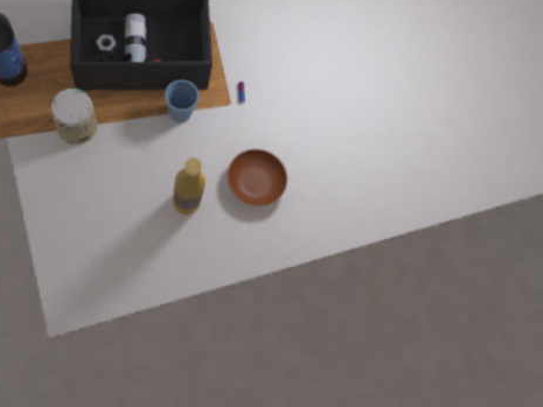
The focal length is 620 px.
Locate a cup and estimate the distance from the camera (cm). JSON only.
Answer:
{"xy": [181, 99], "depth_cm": 137.5}

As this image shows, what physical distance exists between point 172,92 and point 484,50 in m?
0.784

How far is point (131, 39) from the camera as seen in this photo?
136.4 centimetres

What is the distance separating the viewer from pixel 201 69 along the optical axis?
1.317 meters

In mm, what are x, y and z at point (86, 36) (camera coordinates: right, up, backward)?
(-428, 388, -1394)

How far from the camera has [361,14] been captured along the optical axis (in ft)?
5.071

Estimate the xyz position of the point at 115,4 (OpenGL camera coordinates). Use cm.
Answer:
(-35.6, 45.6, -137.0)

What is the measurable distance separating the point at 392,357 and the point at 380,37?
1198mm

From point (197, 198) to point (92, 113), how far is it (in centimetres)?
28.4

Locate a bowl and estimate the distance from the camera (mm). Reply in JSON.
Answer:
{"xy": [257, 177], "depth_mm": 1372}

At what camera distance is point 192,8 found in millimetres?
1423

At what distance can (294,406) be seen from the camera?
2.166 metres

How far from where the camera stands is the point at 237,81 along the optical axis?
143.4cm

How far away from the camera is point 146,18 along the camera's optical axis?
143.5 cm

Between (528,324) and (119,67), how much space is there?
5.940 feet

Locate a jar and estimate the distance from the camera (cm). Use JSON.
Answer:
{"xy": [74, 116], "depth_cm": 122.1}

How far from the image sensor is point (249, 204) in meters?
1.322
